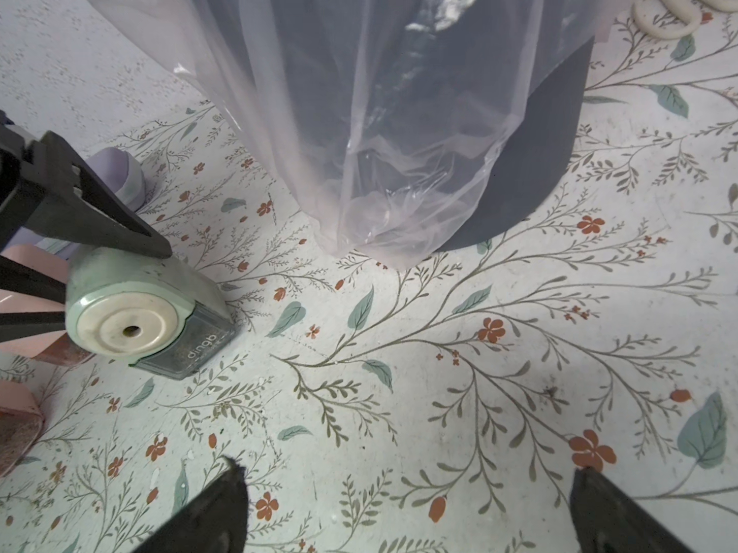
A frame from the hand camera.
The left-right offset of the sharpener at (139,310) with respect to the end effector is 167 millimeters to the left.
The approach-axis offset between the TCP and the sharpener at (139,310) is 117 millimeters.
For the TCP to aim directly at the lined grey bin at (404,131), the required in-plane correction is 4 millimeters to the left and 83 millimeters up.
Only counting the approach direction, the lined grey bin at (404,131) is forward of the fingertip plane by 81 millimeters.
